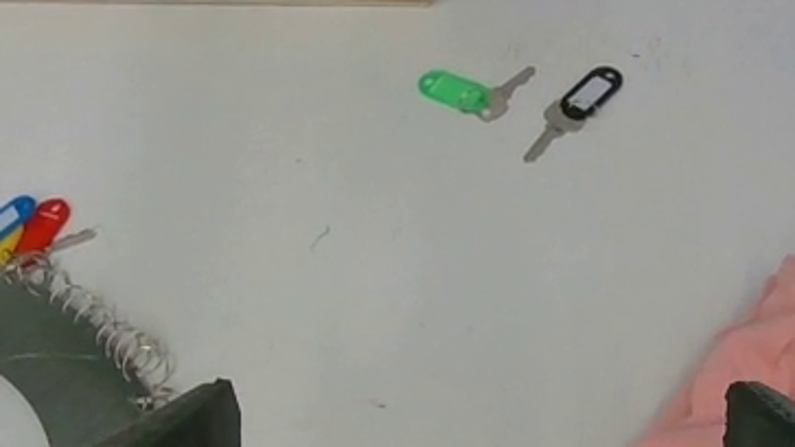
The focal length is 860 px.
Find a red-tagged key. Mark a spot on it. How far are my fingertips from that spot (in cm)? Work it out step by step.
Where the fingertips would meet: pixel (479, 398), depth ≈ 14.9 cm
Red-tagged key: pixel (40, 231), depth ≈ 49.7 cm
Forward = object depth - fingertip depth = 49.7 - 14.9 = 34.8 cm
Right of the fingertips ≈ -26.1 cm
Down from the fingertips ≈ -5.8 cm
Straight-line distance = √(forward² + right² + down²) = √(34.8² + (-26.1)² + (-5.8)²) = 43.9 cm
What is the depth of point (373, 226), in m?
0.49
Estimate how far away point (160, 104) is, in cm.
54.2
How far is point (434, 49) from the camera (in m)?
0.56
